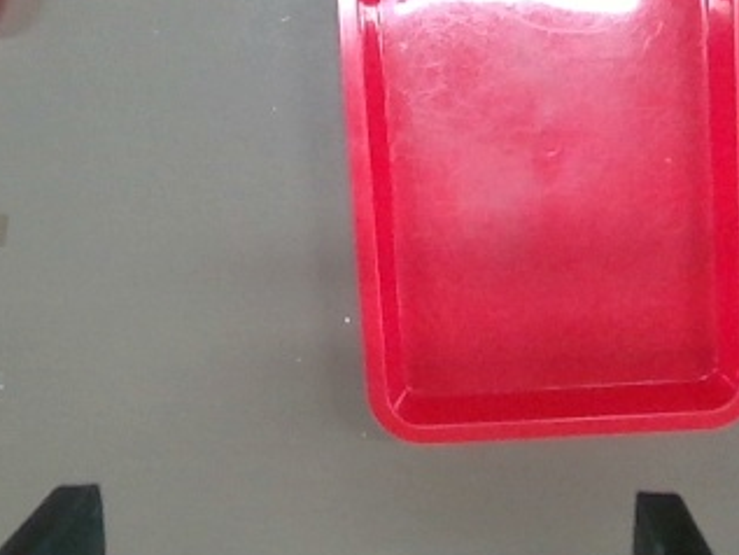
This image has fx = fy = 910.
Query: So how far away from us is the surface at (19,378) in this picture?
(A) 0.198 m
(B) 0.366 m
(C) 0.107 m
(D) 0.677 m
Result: (D)
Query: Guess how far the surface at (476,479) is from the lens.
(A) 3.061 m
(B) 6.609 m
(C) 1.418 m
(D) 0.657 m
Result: (D)
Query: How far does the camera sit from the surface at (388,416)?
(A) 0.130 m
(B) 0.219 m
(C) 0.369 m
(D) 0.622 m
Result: (D)
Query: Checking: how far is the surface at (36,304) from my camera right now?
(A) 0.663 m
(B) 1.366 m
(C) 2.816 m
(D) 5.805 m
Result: (A)
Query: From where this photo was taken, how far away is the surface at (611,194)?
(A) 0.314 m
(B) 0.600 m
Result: (B)
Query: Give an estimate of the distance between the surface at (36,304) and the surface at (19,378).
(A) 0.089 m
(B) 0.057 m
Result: (B)
